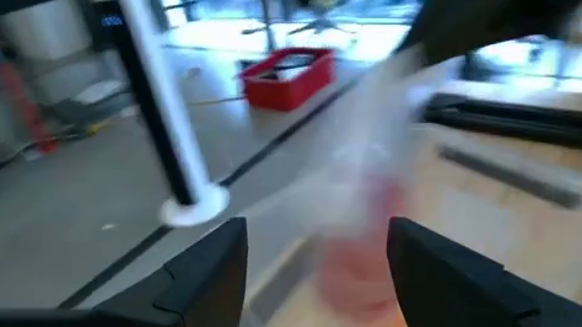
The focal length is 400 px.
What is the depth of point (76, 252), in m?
1.748
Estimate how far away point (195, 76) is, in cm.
341.2
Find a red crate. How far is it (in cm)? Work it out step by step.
Location: (273, 94)
Endpoints: (248, 101), (331, 52)
Size in the image = sqrt((331 - 248)^2 + (101 - 52)^2) = 96 px
Physical size ≈ 64.7 cm
Distance from the camera = focal length * physical size / size in the image = 400 * 64.7 / 96 = 269.6 cm
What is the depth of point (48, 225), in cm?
197.1
